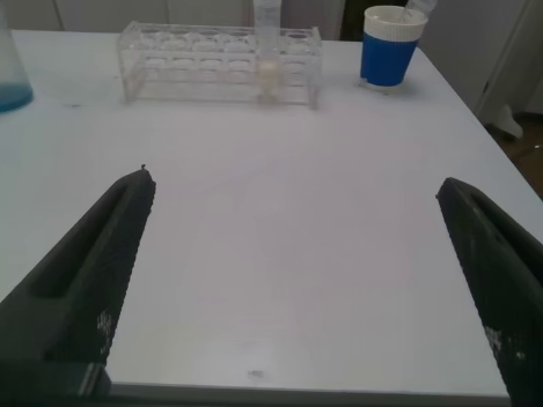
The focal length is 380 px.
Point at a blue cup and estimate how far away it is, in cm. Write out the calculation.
Pixel: (395, 24)
Opposite edges: (362, 45), (414, 49)
Apparent size = √((414 − 362)² + (49 − 45)²) = 52 px
Actual size ≈ 6.4 cm
Depth = focal length × actual size / apparent size = 380 × 6.4 / 52 = 46.8 cm
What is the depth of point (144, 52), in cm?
43.9
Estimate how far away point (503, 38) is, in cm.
137.0
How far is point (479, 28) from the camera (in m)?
1.371
